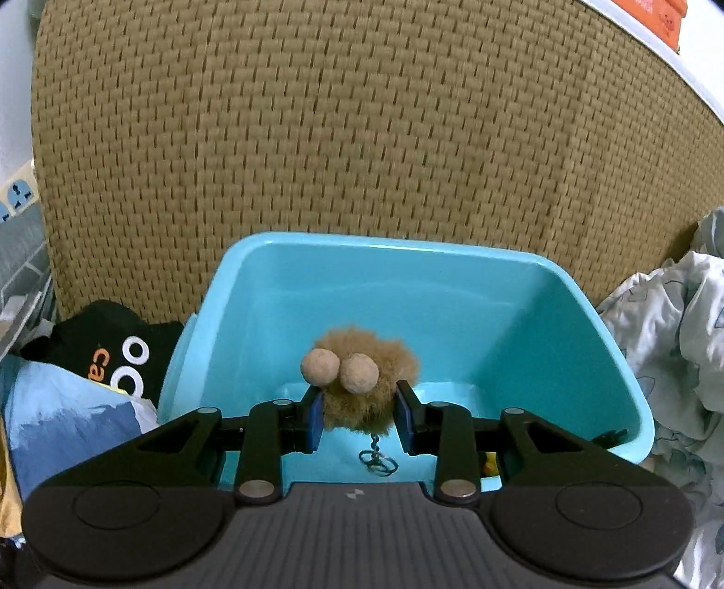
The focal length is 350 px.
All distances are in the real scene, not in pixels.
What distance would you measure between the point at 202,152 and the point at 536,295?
30.1 cm

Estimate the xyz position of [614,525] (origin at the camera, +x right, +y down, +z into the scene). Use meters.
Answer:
(0.045, 0.040, 0.038)

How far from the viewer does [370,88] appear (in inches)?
9.23

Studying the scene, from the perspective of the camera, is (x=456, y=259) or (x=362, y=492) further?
(x=456, y=259)

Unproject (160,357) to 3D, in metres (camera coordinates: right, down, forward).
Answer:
(-0.179, 0.055, 0.266)

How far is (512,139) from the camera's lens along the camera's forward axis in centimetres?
26.1

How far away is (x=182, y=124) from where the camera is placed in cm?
23.0

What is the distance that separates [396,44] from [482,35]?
2.89 inches

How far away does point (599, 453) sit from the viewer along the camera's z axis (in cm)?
6.1

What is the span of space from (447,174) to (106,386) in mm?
335

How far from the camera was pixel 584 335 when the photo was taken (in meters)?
0.212

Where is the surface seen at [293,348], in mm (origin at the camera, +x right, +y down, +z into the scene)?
(-57, 45, 282)

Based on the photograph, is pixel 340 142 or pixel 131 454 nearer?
pixel 131 454

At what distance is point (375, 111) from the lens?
245mm

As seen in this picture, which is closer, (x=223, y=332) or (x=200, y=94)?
(x=223, y=332)

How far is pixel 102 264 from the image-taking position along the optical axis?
0.289 metres

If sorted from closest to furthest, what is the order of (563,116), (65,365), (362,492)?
1. (362,492)
2. (65,365)
3. (563,116)

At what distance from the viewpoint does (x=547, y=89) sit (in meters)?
0.235

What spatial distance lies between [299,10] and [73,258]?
329 millimetres

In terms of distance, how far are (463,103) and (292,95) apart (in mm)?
138

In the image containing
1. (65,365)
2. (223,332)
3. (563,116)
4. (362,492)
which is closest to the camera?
(362,492)

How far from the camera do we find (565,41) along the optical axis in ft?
0.675

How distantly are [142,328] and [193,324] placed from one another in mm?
117
